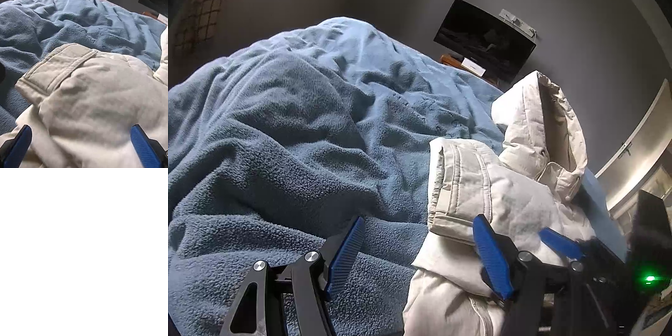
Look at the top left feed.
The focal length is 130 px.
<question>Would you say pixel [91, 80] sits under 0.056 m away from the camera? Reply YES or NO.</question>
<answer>NO.</answer>
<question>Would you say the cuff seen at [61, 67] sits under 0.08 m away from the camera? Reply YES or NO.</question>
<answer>NO.</answer>
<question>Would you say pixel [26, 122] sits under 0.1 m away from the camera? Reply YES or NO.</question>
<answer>NO.</answer>
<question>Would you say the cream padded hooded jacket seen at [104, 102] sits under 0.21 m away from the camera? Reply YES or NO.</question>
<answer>YES.</answer>
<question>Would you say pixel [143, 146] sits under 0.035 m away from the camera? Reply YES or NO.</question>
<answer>NO.</answer>
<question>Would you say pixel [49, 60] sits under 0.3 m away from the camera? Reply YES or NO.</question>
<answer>YES.</answer>
